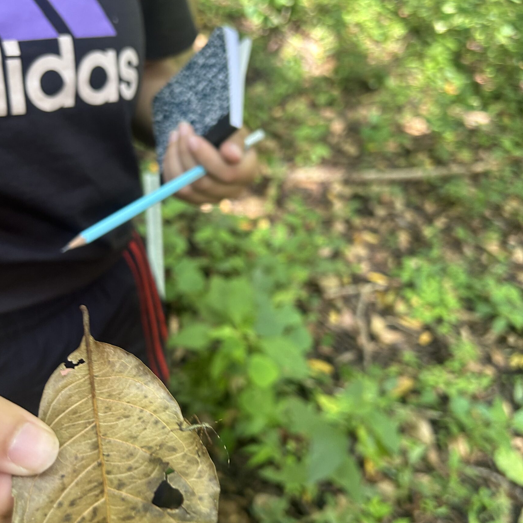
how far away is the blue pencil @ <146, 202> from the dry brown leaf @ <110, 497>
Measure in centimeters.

22.1 centimeters.

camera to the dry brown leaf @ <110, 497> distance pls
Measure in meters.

0.265 meters.

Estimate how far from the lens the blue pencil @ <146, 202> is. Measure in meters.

0.426 meters.

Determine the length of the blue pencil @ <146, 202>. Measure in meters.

0.163 meters.

